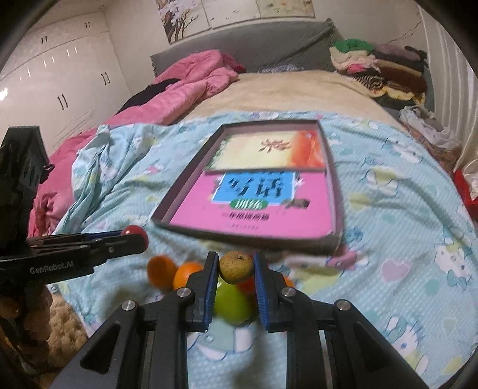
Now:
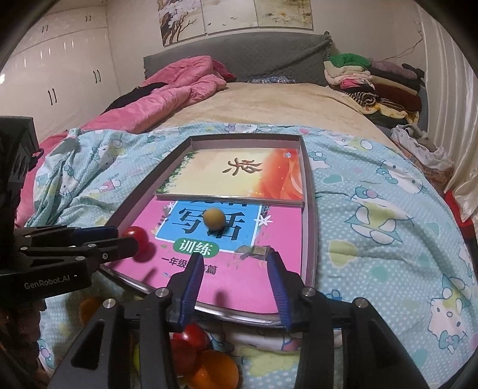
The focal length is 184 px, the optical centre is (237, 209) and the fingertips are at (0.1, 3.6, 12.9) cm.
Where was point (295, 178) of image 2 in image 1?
[317, 152]
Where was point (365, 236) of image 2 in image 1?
[374, 190]
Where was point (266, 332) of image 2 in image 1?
[314, 253]
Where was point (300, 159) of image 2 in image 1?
[319, 138]
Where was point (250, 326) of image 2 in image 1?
[302, 250]
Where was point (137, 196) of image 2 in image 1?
[188, 173]
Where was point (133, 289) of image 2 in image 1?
[205, 235]
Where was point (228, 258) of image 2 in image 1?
[276, 208]
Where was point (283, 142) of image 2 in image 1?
[303, 125]
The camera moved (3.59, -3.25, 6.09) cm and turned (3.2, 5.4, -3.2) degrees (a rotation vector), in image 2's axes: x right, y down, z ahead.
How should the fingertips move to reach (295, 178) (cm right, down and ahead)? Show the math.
In image 1: (317, 152)
Lens distortion: too large to triangulate
Depth ≈ 23.9 cm
Right of the camera ≈ 7.9 cm
Down from the camera ≈ -4.3 cm
Offset = (right, down, depth) − fingertips = (7.9, -4.3, 23.9) − (0.1, 3.6, 12.9) = (7.8, -7.9, 11.0) cm
If I closed now, would that point be between the fingertips? no
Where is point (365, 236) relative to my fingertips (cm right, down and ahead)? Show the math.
In image 1: (374, 190)
Lens distortion: too large to triangulate
Depth ≈ 15.4 cm
Right of the camera ≈ 13.2 cm
Down from the camera ≈ 2.8 cm
Offset = (right, down, depth) − fingertips = (13.2, 2.8, 15.4) − (0.1, 3.6, 12.9) = (13.1, -0.8, 2.5) cm
If I closed now, would that point be between the fingertips? no
